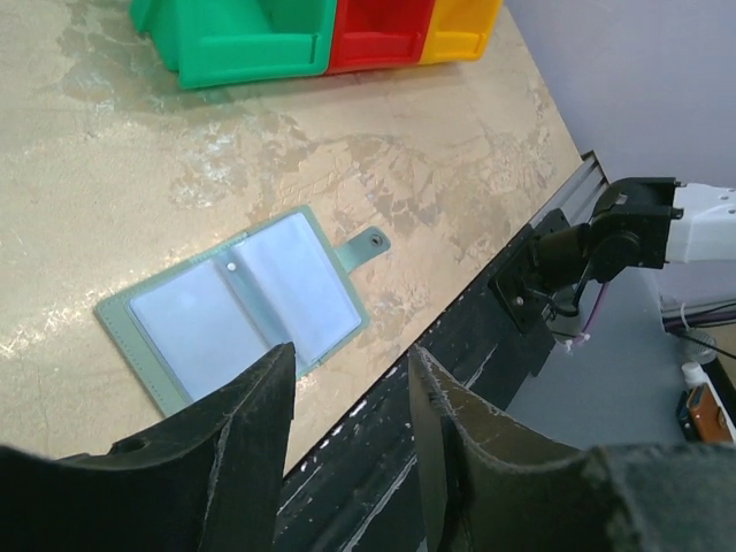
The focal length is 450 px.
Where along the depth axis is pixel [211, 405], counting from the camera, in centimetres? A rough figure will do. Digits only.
9
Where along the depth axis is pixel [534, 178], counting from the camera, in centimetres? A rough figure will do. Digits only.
58
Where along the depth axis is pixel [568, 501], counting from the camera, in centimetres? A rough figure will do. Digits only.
4
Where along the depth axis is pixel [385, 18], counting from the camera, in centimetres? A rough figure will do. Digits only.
42
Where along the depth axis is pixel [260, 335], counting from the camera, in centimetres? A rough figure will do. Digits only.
29
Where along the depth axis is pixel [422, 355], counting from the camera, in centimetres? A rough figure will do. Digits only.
13
